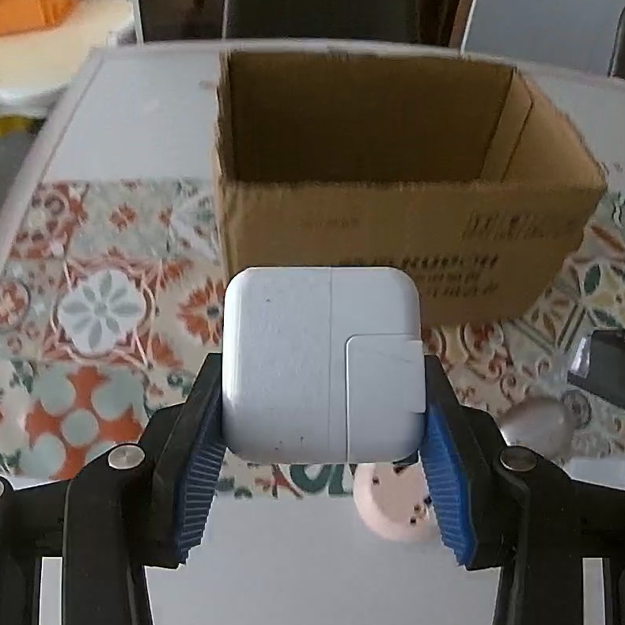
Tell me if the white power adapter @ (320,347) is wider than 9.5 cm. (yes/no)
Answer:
No.
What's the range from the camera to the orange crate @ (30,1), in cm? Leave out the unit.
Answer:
110.7
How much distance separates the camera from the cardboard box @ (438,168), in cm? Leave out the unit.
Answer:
42.3
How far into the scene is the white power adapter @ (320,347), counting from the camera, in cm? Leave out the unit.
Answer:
10.6
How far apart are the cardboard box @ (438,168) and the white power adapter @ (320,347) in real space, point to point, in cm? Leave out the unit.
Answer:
34.5
